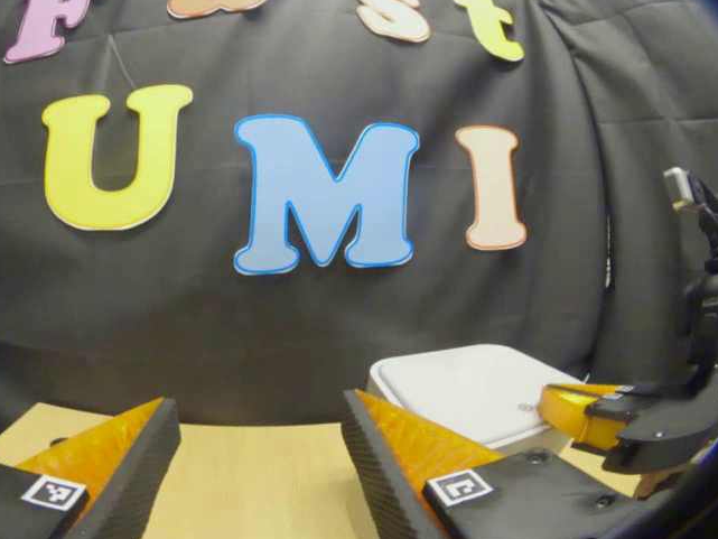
* **camera range to the spot at pixel 101,66:** 40.5 centimetres
* **depth at the spot at pixel 459,206:** 61.0 centimetres
* **depth reading for the spot at pixel 243,121:** 49.5 centimetres
* **range to the spot at pixel 351,398:** 13.5 centimetres
